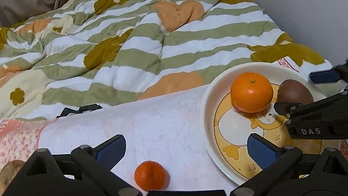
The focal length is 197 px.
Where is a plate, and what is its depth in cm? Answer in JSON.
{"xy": [213, 92], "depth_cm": 26.3}
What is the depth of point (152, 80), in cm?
57.2
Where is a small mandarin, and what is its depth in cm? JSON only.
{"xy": [150, 175], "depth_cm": 19.6}
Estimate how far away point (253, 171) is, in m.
0.21
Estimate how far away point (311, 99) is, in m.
0.23
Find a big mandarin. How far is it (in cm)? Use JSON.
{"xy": [251, 92], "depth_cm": 24.4}
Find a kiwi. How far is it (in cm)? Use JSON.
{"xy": [294, 92], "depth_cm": 23.8}
